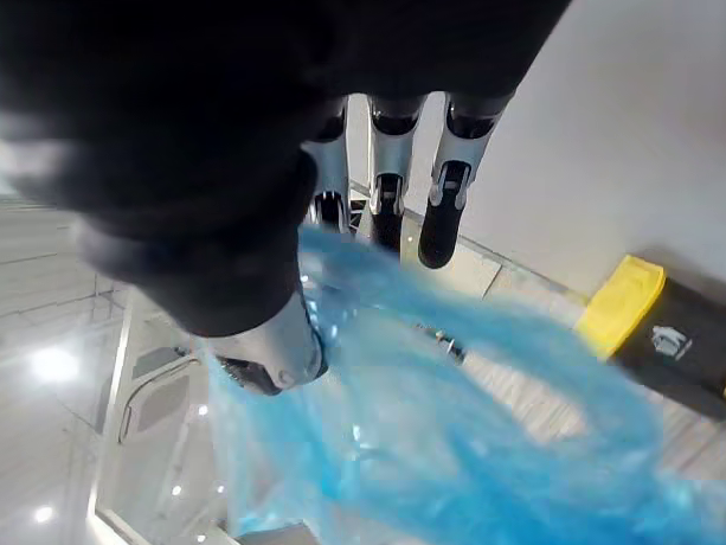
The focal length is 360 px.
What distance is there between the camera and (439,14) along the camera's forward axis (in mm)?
55

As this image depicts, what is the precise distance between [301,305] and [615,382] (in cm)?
10.1

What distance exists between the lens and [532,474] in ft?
0.339

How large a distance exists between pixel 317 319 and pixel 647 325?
47.99 inches

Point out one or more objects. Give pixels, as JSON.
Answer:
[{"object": "film", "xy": [455, 425]}]

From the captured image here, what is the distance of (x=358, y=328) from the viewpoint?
123 mm

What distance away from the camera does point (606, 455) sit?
0.108 m

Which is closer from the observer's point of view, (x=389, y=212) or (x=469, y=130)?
(x=469, y=130)

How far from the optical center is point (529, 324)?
11.0cm

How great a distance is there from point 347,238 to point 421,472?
0.080 meters

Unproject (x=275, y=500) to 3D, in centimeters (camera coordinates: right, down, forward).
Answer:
(-2.6, 6.9, 10.4)

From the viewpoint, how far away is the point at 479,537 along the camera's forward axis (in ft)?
0.316

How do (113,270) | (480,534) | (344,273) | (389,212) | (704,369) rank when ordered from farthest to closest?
(704,369) > (389,212) > (344,273) > (480,534) > (113,270)

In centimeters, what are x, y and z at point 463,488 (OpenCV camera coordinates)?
(2.9, 6.1, 10.0)

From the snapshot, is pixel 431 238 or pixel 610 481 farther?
pixel 431 238

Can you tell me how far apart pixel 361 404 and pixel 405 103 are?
11.0 centimetres

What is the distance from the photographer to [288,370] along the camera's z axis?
0.086 meters

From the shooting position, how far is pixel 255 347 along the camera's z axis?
0.235 ft
